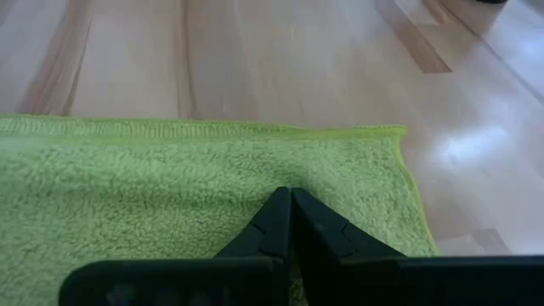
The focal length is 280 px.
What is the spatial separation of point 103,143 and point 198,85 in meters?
0.051

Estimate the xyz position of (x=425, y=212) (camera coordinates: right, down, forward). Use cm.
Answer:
(6.3, 2.3, 11.0)

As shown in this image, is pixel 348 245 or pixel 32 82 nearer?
pixel 348 245

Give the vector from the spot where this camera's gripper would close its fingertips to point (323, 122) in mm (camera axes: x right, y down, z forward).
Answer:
(15, -33, 20)

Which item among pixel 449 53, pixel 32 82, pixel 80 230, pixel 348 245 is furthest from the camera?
pixel 449 53

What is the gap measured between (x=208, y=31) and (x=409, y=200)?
0.457 ft

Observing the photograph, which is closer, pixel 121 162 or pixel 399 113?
pixel 121 162

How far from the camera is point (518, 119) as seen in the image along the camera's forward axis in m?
0.149

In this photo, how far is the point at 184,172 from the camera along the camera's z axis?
0.344ft

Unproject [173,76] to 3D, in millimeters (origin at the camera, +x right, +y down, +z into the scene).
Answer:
(-48, -39, 138)

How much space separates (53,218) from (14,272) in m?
0.018

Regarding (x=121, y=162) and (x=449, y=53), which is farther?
(x=449, y=53)

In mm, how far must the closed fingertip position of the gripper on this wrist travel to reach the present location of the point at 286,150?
21

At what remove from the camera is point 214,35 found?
15.9 cm

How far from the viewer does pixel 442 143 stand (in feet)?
0.439

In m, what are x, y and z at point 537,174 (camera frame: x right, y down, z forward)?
(0.128, 0.010, 0.129)

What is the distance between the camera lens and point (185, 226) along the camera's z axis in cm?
9.8

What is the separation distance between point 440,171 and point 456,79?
7.4 centimetres

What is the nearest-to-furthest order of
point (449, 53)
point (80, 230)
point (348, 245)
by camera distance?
point (348, 245) < point (80, 230) < point (449, 53)

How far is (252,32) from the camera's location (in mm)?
164

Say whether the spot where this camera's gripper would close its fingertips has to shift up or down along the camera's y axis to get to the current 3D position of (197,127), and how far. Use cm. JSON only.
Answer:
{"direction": "up", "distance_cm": 3.0}

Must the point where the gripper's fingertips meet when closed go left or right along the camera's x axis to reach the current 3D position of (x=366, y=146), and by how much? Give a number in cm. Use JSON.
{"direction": "right", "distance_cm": 3.3}

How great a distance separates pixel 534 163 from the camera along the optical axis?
5.24 inches

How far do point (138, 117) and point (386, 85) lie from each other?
12.9cm

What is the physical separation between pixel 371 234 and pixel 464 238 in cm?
3.9

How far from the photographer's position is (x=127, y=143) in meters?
0.110

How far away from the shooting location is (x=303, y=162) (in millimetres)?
114
